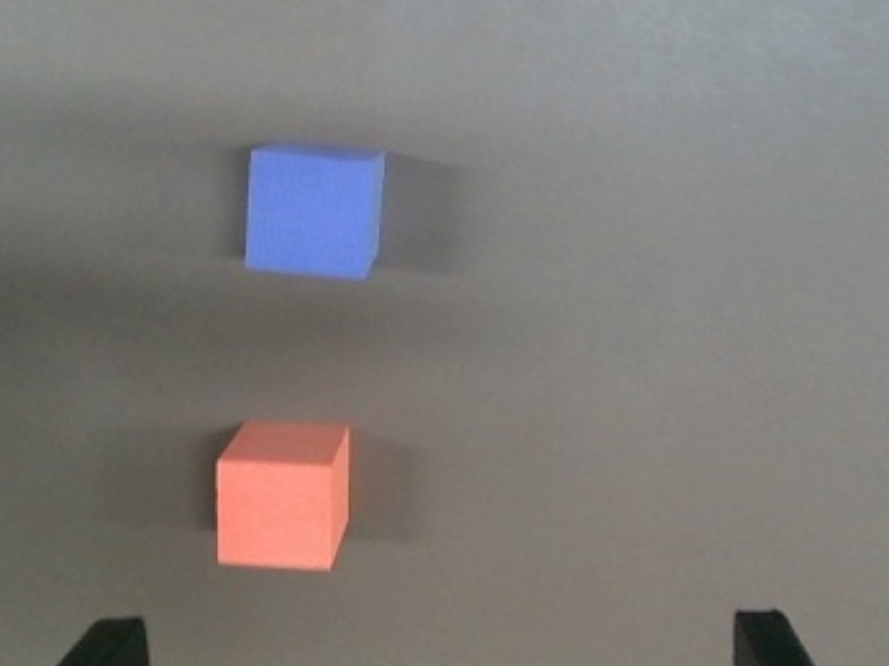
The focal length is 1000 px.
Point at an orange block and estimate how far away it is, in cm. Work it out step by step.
Pixel: (283, 472)
Endpoints: (278, 567), (286, 424)
Span in the image = √((286 − 278)² + (567 − 424)²) = 143 px
Actual span ≈ 8.0 cm
Depth = focal length × actual span ÷ span in the image = 1000 × 8.0 ÷ 143 = 55.9 cm
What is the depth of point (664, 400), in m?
0.58
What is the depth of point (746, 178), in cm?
54.6
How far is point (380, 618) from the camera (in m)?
0.61
